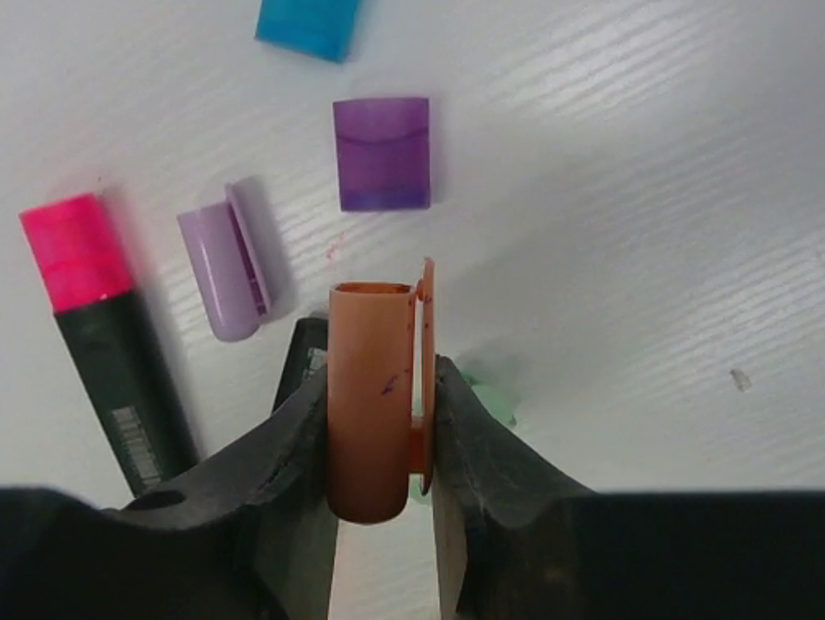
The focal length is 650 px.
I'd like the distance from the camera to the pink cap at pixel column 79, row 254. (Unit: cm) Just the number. 20
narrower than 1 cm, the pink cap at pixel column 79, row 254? no
